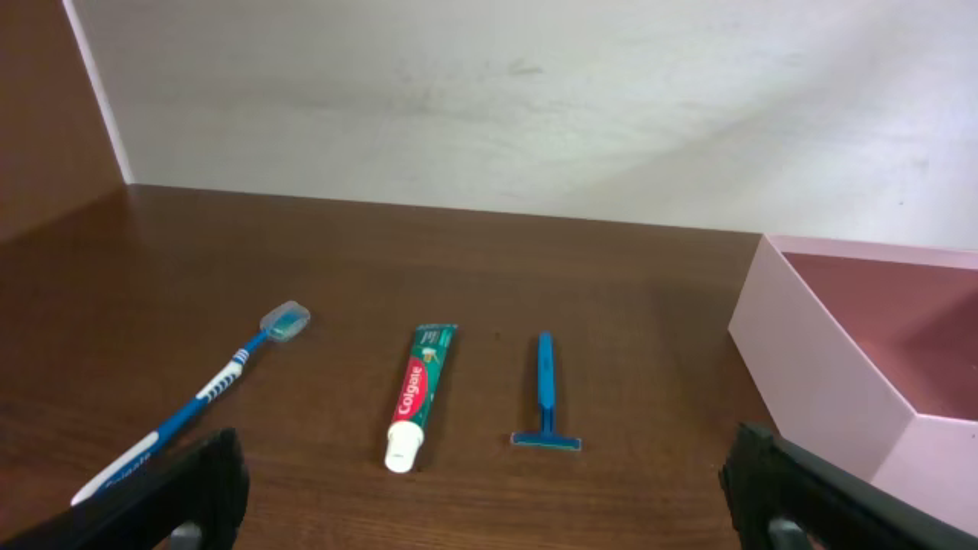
[request] Relative to the toothpaste tube, which way, right or left in the camera view, is the gripper's sideways misalignment?
[reply] Right.
[request] If the left side of the image is trimmed away right up to the gripper, is the toothpaste tube removed?
[reply] Yes.
